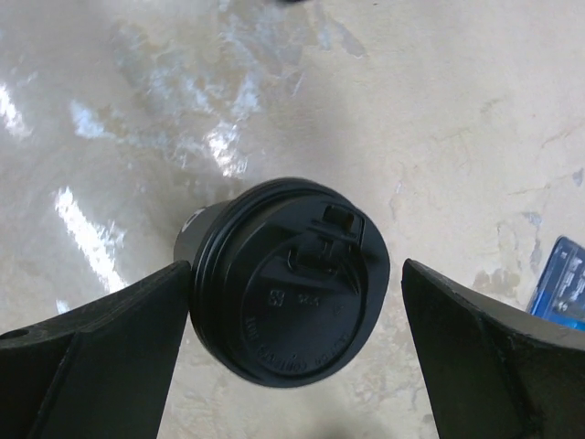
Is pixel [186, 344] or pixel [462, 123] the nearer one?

Pixel [186, 344]

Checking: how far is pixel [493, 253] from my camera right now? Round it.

34 centimetres

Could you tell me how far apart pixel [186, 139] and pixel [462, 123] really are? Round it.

23 centimetres

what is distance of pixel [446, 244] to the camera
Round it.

32 centimetres

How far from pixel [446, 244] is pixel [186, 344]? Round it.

23 centimetres

